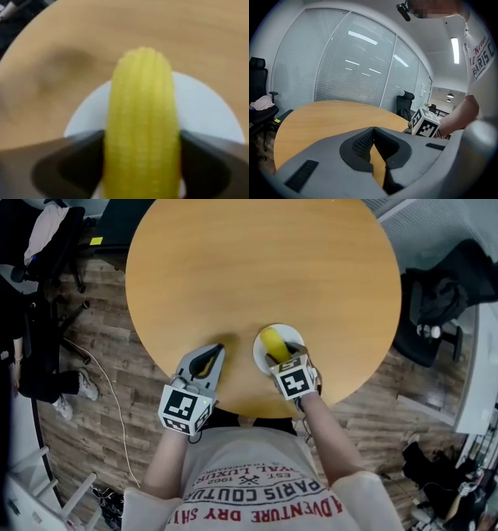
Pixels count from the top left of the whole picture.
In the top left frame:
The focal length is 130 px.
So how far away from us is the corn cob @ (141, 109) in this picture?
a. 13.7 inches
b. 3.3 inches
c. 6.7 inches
b
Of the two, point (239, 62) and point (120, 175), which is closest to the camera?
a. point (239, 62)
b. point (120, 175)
b
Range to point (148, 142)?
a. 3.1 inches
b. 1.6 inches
a
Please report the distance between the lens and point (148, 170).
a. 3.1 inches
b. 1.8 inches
a
